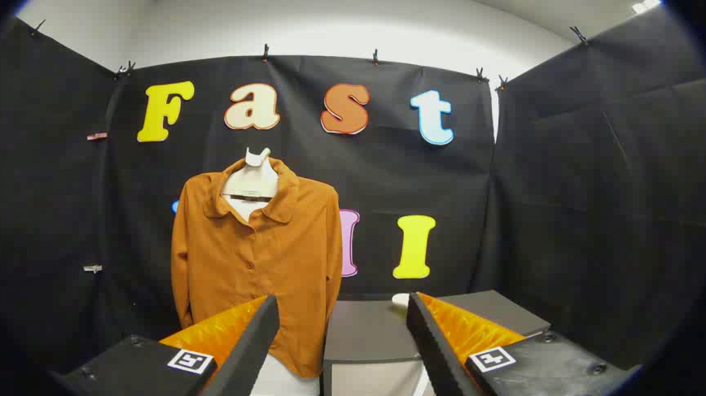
### Estimate the extra distance from the camera to pixel [168, 127] compared with the shirt near [256, 265]. Answer in a sentence.
Subtracting the depth of the shirt near [256, 265] from that of pixel [168, 127] gives 33.1 cm.

### pixel [484, 93] further from lens than the grey cabinet near [372, 371]
yes

### Compute the depth of pixel [335, 115] in camera coordinates. Answer in a sentence.
Looking through the camera, pixel [335, 115] is about 101.0 cm away.

### Checking: how far is pixel [172, 50] from my camera right now? Answer in a sentence.
From the lens, pixel [172, 50] is about 91.7 cm away.

### Pixel [206, 30]: less than 200 cm from camera?
yes

